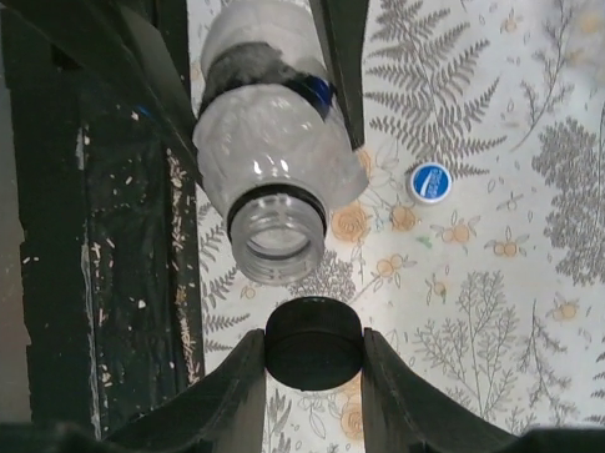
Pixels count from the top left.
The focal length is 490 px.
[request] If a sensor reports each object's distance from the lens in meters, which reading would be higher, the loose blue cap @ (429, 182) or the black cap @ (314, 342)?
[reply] the loose blue cap
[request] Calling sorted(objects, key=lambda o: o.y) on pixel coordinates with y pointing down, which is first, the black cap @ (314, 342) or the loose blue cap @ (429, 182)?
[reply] the loose blue cap
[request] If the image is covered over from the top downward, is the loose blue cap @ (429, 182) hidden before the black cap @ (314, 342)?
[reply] yes
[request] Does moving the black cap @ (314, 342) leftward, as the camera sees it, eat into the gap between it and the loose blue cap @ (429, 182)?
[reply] no
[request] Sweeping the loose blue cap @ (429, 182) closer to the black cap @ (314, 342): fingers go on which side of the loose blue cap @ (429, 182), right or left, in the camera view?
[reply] right
